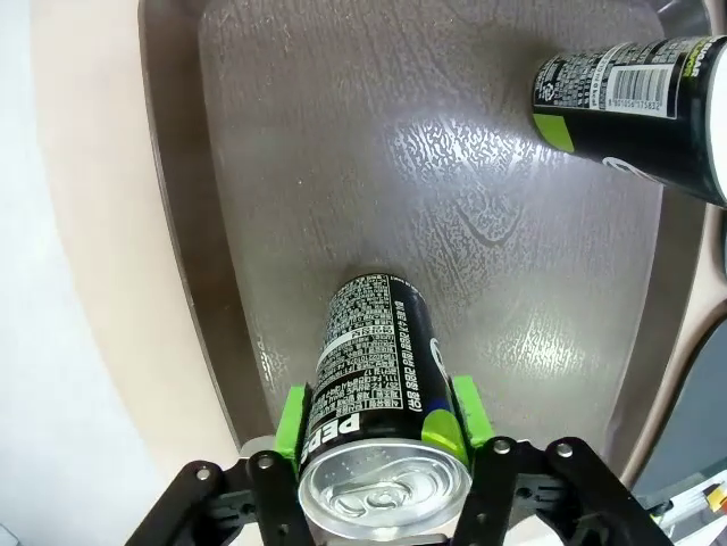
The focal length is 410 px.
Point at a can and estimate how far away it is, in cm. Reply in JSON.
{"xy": [384, 477], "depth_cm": 10.8}
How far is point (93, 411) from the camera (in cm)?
24.6
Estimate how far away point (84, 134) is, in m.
0.164
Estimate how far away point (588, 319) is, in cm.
23.1
